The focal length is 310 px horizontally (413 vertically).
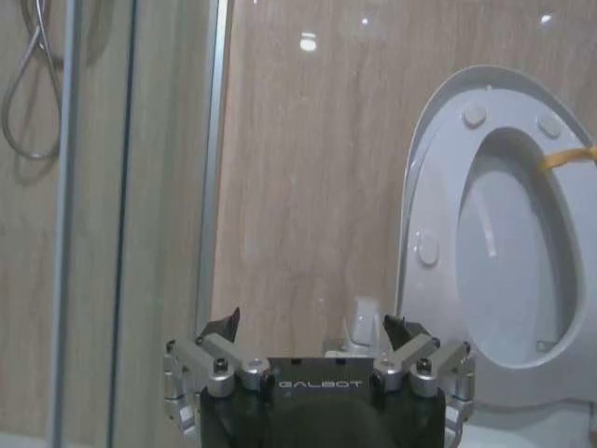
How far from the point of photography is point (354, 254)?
78.2cm

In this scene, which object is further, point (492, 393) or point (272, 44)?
point (272, 44)

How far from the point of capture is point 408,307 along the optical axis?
1.329ft

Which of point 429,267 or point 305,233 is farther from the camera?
point 305,233

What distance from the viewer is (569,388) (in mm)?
497

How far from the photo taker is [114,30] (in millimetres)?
415

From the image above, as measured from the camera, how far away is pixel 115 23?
1.357ft

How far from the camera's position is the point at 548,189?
506 millimetres

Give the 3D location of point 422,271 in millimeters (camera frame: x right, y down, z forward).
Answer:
(163, 46, 416)

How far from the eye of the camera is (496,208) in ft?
1.75

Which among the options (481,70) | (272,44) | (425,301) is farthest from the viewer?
(272,44)

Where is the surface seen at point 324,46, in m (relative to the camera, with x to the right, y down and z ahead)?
(0.051, -0.343, 0.763)

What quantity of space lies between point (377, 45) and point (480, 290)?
514 millimetres

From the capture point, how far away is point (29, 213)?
2.731ft

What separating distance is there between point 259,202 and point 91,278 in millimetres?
395

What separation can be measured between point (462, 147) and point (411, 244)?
0.17 metres

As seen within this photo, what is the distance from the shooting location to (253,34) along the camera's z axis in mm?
755

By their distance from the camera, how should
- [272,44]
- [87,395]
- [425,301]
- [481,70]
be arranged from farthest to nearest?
[272,44] → [481,70] → [87,395] → [425,301]

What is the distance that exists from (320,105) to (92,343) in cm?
60.4

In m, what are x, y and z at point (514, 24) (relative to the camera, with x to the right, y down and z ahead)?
(0.549, -0.395, 0.781)

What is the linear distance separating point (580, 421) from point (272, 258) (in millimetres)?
640

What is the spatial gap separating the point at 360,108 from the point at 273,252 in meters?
0.35

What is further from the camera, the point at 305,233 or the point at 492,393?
the point at 305,233
